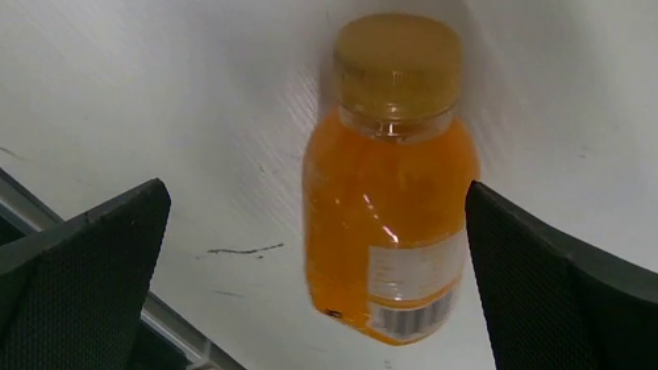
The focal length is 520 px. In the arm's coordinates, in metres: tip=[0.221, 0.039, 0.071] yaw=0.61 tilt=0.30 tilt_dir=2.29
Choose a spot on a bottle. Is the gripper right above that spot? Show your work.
Bottle: at (391, 166)
Going straight down, the gripper lands at: (319, 138)
Offset right in the picture ≈ 0.023 m
Offset up in the picture ≈ -0.002 m
Picture right, in the arm's axes = (cos(yaw), sin(yaw)) = (cos(0.61), sin(0.61)) = (0.820, 0.573)
Picture up, in the arm's axes = (-sin(yaw), cos(yaw)) = (-0.573, 0.820)
Move = offset right · picture right + offset up · picture up = 0.023 · (0.820, 0.573) + (-0.002) · (-0.573, 0.820) = (0.020, 0.012) m
Goal = tip + move = (0.221, 0.039) + (0.020, 0.012) = (0.241, 0.051) m
Distance to move = √(0.020² + 0.012²) = 0.023 m
Lined up (within 0.02 m)? 0.023 ≥ 0.02, so no
